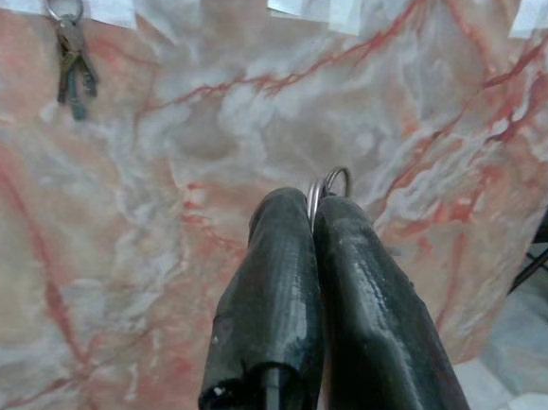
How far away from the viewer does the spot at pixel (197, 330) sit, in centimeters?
51.7
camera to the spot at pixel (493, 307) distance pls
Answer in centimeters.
74.2
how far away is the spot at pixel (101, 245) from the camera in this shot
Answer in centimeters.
41.2
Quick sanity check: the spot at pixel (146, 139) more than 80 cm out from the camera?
No.
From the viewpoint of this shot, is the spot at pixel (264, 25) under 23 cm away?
No.
